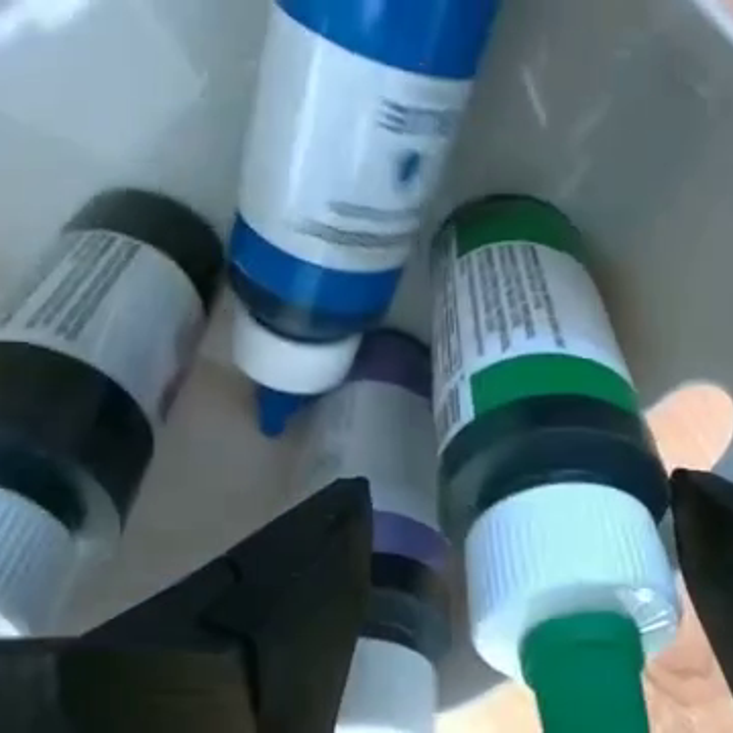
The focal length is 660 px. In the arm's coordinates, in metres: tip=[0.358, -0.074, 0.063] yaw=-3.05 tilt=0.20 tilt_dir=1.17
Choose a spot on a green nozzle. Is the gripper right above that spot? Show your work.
Green nozzle: pixel (581, 654)
Spot straight below the gripper: (518, 487)
Gap right in the picture ≈ 0.007 m
Gap up in the picture ≈ 0.010 m, after correcting for the viewing angle (in raw pixels, the point is below the landing spot)
Picture right, in the arm's axes = (cos(yaw), sin(yaw)) = (cos(-3.05), sin(-3.05)) = (-0.996, -0.091)
Picture up, in the arm's axes = (-sin(yaw), cos(yaw)) = (0.091, -0.996)
Move = gap right · picture right + gap up · picture up = 0.007 · (-0.996, -0.091) + 0.010 · (0.091, -0.996) = (-0.006, -0.011) m
New position = tip + move = (0.358, -0.074) + (-0.006, -0.011) = (0.352, -0.085) m
Length of the move = √((-0.006)² + (-0.011)²) = 0.013 m
Lined up (within 0.02 m)? 0.013 < 0.02, so yes
